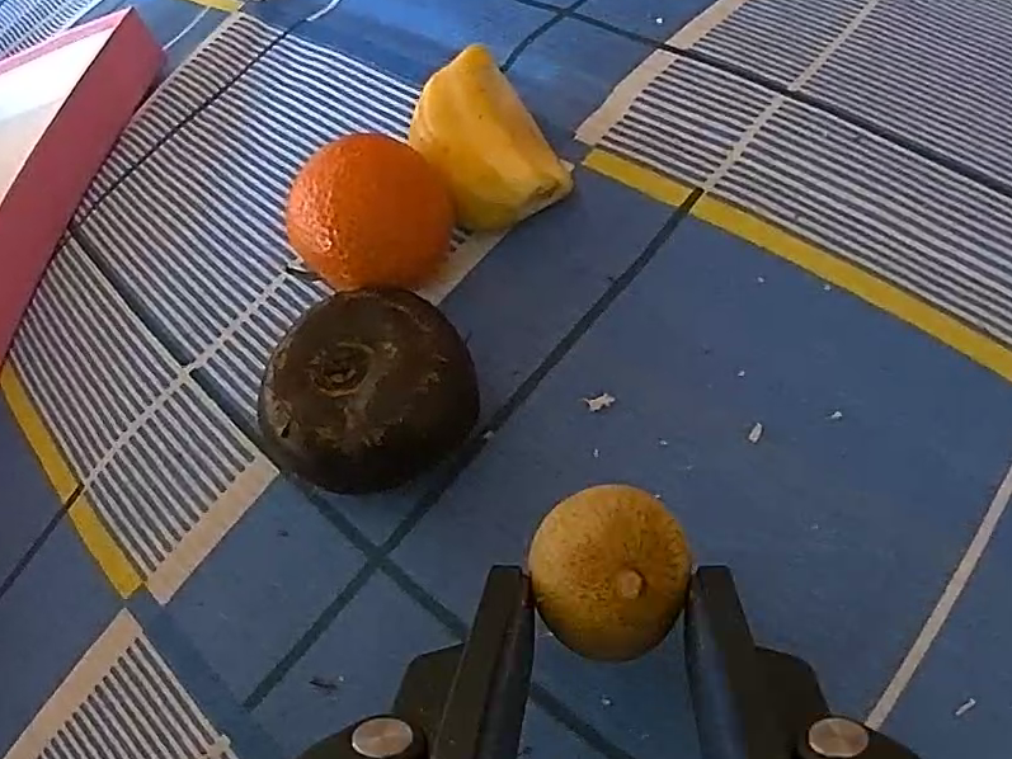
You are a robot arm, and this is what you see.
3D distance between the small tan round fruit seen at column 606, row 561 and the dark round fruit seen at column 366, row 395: 61 mm
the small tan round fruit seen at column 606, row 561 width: 25 mm
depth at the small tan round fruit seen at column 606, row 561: 113 mm
